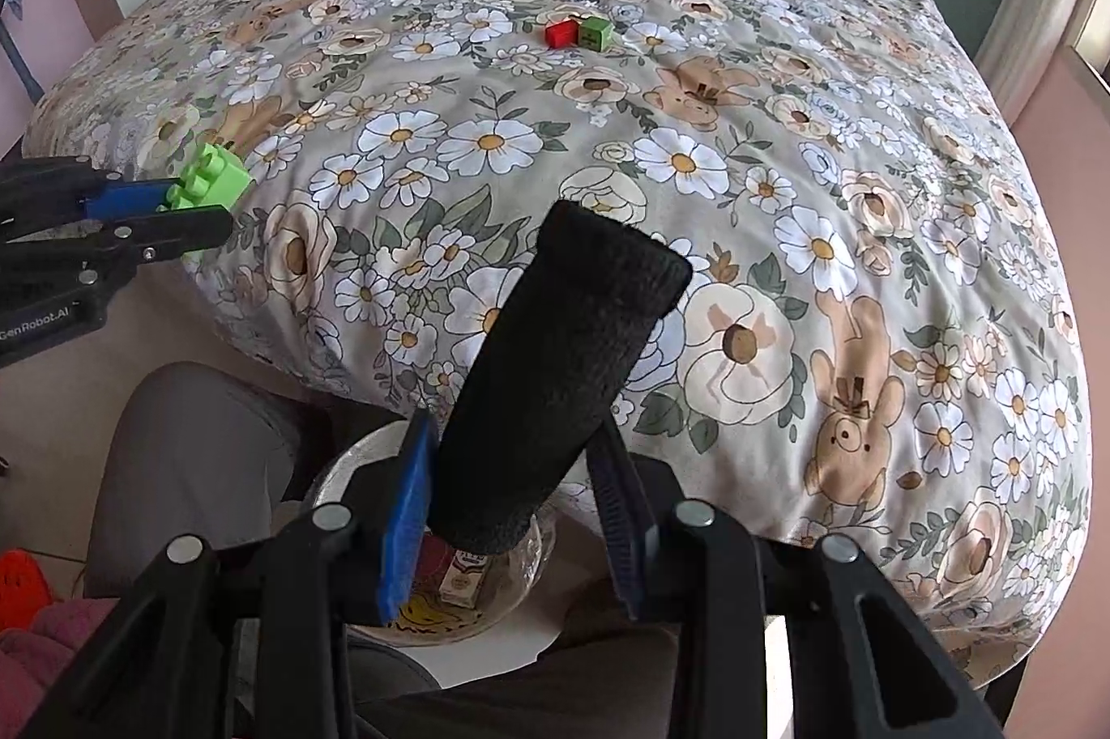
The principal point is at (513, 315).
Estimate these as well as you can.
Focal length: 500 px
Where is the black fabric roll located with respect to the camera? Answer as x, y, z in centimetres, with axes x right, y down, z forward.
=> [1.0, 0.9, 9.8]
